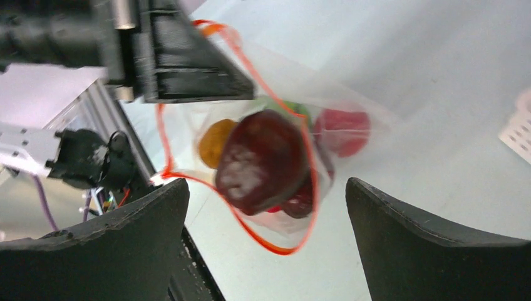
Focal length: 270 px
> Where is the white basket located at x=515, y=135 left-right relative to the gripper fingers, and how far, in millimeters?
298 millimeters right.
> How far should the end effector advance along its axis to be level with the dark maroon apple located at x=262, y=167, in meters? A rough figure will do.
0.03 meters.
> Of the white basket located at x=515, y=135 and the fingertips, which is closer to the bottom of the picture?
The fingertips.
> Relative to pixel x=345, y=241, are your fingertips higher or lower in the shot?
Higher.
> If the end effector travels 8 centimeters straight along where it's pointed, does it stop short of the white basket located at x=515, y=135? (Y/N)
Y.
